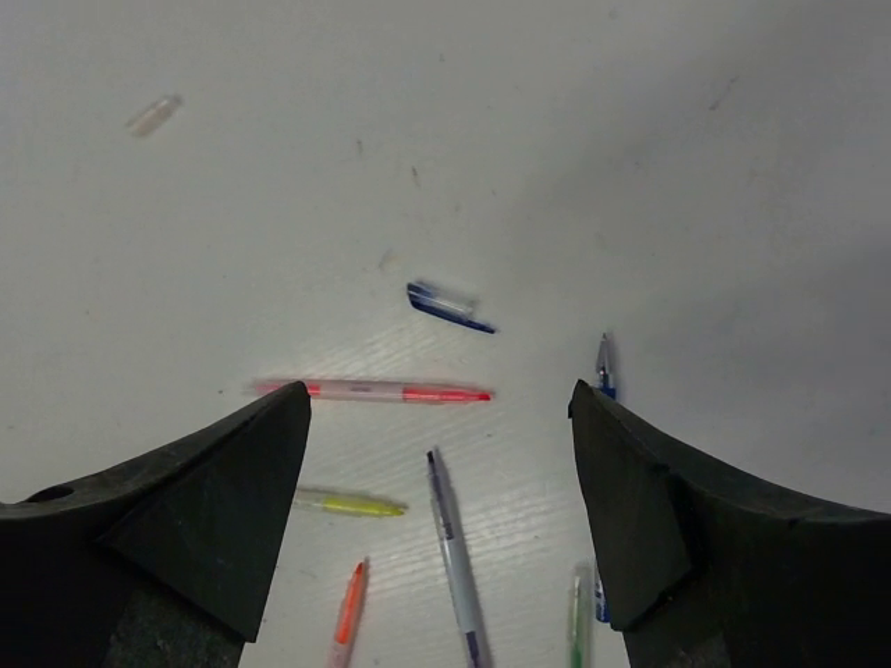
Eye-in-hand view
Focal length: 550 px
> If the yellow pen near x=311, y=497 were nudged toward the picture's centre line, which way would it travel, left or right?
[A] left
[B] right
[B] right
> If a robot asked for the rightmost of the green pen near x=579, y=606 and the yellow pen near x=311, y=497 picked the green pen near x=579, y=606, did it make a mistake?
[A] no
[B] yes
[A] no
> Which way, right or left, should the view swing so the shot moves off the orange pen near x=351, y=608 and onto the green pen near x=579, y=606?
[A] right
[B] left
[A] right
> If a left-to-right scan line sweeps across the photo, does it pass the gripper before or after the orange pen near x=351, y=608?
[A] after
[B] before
[A] after
